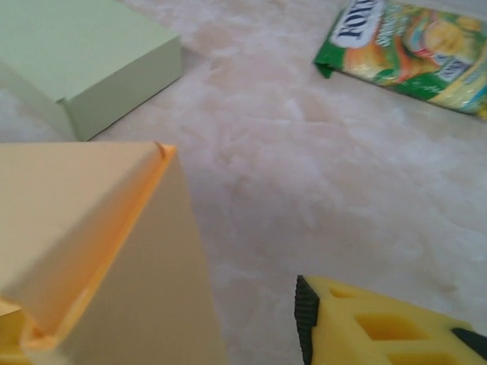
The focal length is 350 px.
In the camera's view, which way, left or right, should the snack packet near <427, 54> be pushed to move it toward the gripper?
a. right
b. left
Answer:
b.
If an object at the centre and the snack packet near <427, 54> were listed from right to left, would the snack packet near <427, 54> be listed after or before the centre object?
a. before
b. after
Answer:
a.
